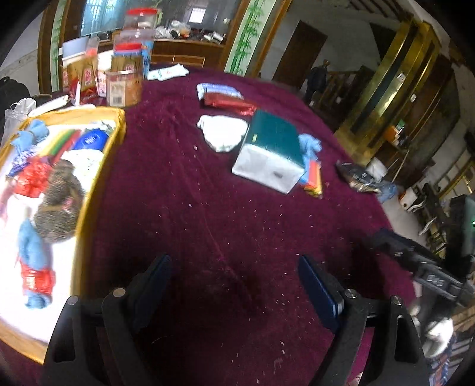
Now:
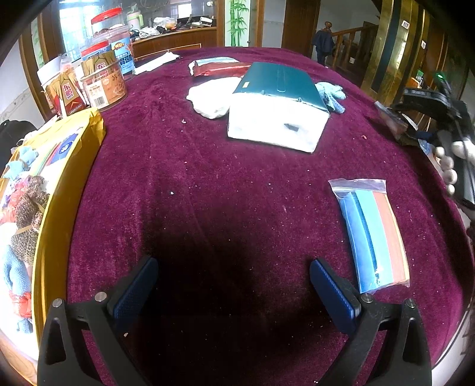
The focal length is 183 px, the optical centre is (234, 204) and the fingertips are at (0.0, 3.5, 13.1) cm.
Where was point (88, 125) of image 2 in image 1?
[118, 127]
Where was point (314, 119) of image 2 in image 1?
[294, 172]
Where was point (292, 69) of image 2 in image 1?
[286, 124]
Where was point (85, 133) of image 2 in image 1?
[115, 134]
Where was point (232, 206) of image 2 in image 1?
[230, 222]
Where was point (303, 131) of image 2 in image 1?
[284, 179]
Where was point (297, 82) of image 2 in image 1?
[288, 139]
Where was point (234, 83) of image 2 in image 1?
[242, 128]
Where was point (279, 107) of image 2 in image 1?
[273, 160]
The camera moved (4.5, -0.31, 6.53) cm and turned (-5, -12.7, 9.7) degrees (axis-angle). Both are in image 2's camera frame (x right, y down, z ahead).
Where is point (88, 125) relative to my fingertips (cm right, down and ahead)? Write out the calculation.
Same point in image 1: (118, 127)
Lens distortion: too large to triangulate
Estimated depth ≈ 14.5 cm
Right of the camera ≈ -16.9 cm
Down from the camera ≈ -9.2 cm
From the fingertips = (right, down, depth) - fingertips = (-16.9, -9.2, 14.5) - (0.0, 3.5, 13.1) = (-16.9, -12.7, 1.4) cm
Would closing now pinch that exact spot? no
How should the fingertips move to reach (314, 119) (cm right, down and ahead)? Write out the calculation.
Same point in image 1: (294, 172)
Lens distortion: too large to triangulate
Estimated depth ≈ 13.7 cm
Right of the camera ≈ 7.0 cm
Down from the camera ≈ -7.5 cm
From the fingertips = (right, down, depth) - fingertips = (7.0, -7.5, 13.7) - (0.0, 3.5, 13.1) = (7.0, -11.0, 0.6) cm
Would closing now pinch that exact spot? no
